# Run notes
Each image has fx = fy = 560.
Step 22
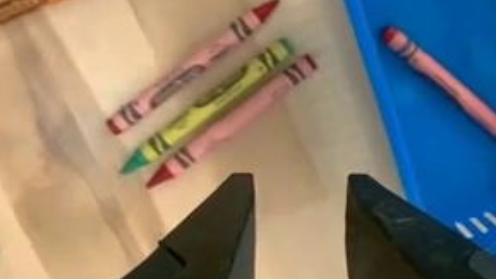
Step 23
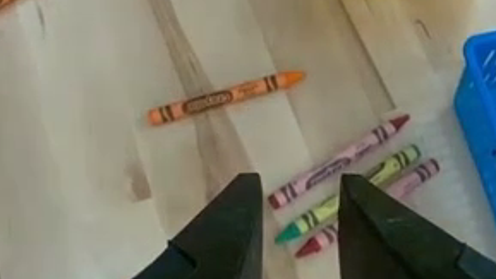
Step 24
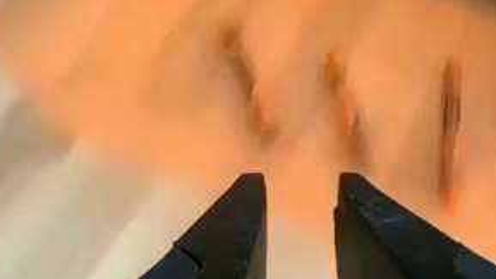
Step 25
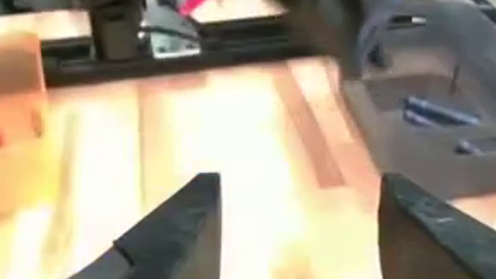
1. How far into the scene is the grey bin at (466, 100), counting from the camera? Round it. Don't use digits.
Fifty-five centimetres
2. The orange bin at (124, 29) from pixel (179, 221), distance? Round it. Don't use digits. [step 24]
Eleven centimetres
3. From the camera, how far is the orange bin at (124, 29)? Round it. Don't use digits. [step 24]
Twenty-nine centimetres
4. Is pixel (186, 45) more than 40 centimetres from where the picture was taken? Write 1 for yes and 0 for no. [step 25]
1
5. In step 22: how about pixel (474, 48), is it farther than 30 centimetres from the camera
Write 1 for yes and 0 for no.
0
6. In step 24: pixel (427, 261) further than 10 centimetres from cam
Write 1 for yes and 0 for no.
0
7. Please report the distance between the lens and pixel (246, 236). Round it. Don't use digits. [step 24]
Eight centimetres
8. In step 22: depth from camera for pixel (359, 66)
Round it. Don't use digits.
Twenty-five centimetres
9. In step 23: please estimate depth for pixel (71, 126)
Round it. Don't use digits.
Thirty-one centimetres
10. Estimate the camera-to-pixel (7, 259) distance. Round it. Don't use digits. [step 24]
Twenty-three centimetres
